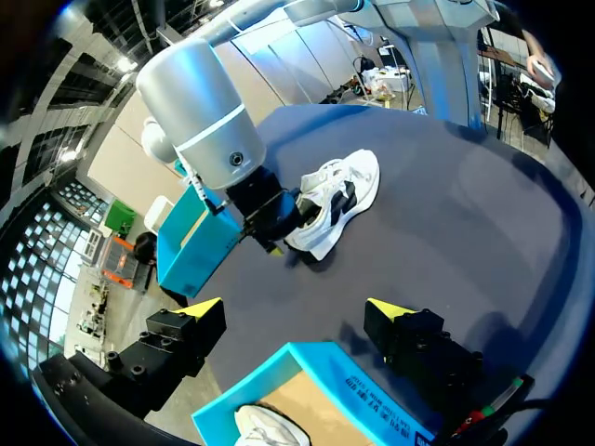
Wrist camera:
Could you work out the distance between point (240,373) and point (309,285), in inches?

Approximately 11.0 in.

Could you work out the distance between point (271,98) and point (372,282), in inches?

Approximately 92.7 in.

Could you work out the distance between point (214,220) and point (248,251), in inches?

Approximately 5.2 in.

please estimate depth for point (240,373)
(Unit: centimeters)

Approximately 36.1 cm.

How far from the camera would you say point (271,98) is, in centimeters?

Approximately 196.0 cm.

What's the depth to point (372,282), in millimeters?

Approximately 329 mm.

